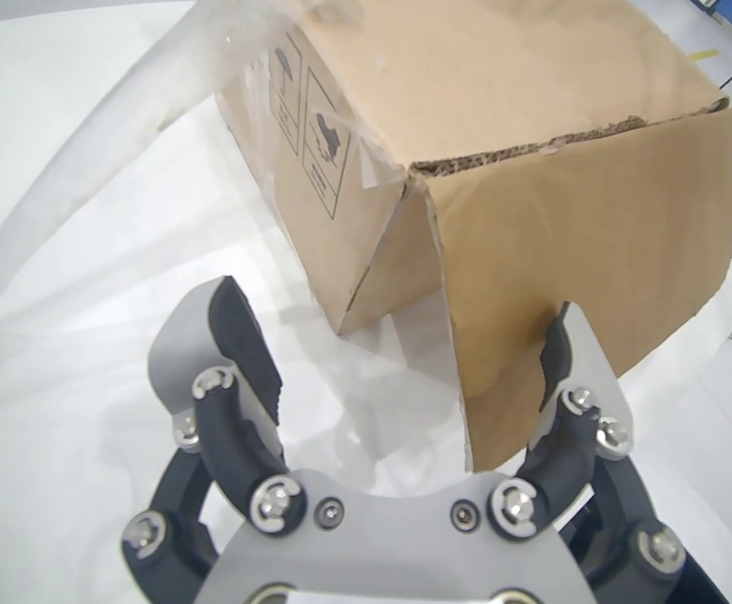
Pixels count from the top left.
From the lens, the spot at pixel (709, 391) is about 1027 mm away.
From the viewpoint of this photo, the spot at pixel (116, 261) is 222 mm away.
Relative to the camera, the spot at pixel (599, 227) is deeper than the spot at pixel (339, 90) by 22 mm.
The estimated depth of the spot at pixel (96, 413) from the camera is 188 mm.
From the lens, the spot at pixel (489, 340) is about 109 mm away.
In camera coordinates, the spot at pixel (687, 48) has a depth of 2785 mm.
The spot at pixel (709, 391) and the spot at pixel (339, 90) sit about 1624 mm from each other.
